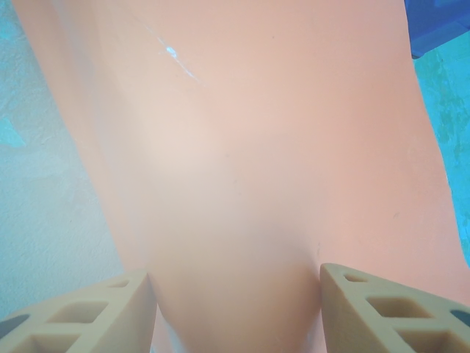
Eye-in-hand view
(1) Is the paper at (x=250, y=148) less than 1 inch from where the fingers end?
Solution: no
